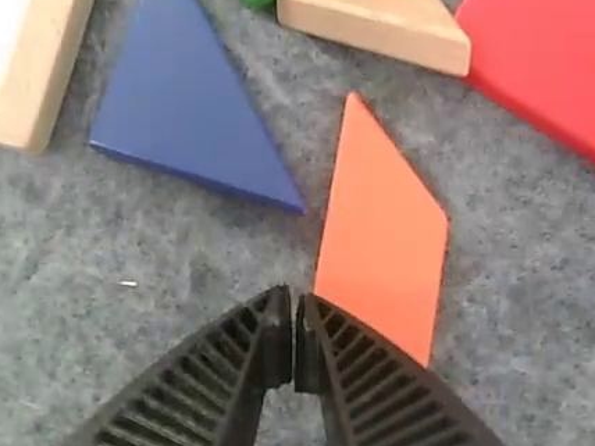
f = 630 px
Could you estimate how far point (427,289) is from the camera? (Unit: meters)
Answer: approximately 0.135 meters
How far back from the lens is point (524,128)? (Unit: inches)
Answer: approximately 5.6 inches
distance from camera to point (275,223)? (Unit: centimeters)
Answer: approximately 14.2 centimeters
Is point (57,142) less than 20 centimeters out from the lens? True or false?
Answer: true
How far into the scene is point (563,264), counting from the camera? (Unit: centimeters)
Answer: approximately 14.0 centimeters
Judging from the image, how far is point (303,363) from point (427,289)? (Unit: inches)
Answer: approximately 1.3 inches
